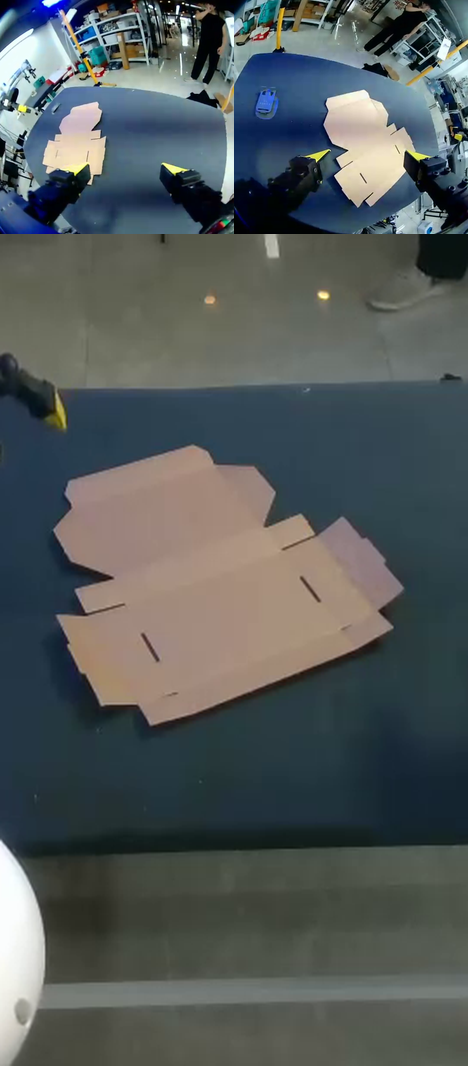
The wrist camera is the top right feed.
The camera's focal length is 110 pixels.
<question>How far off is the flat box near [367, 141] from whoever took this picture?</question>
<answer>35.1 centimetres.</answer>
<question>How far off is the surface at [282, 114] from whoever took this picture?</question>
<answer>26.9 centimetres.</answer>
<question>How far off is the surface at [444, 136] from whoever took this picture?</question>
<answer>157.4 centimetres.</answer>
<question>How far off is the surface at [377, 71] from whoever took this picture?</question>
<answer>163.5 centimetres.</answer>
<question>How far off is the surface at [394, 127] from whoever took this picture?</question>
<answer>42.7 centimetres.</answer>
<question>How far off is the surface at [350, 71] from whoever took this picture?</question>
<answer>43.8 centimetres.</answer>
